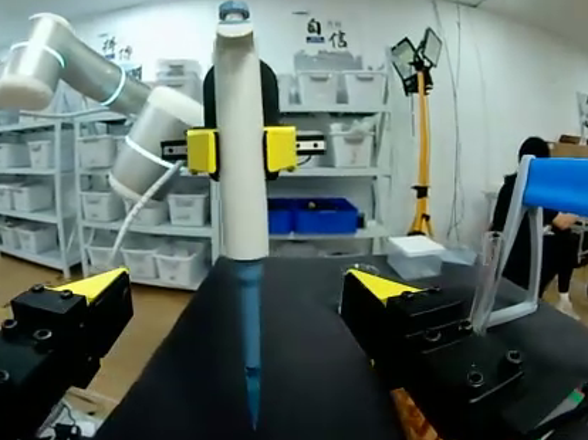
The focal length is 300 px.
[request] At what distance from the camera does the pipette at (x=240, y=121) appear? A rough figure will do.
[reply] 5 in or so.
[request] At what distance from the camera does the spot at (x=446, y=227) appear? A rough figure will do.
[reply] 100 in or so.
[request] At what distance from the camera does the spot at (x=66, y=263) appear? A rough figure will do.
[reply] 78 in or so.
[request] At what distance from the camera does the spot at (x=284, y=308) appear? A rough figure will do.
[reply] 21 in or so.
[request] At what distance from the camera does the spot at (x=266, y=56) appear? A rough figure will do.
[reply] 88 in or so.
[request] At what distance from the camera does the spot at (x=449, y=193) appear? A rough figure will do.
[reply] 98 in or so.
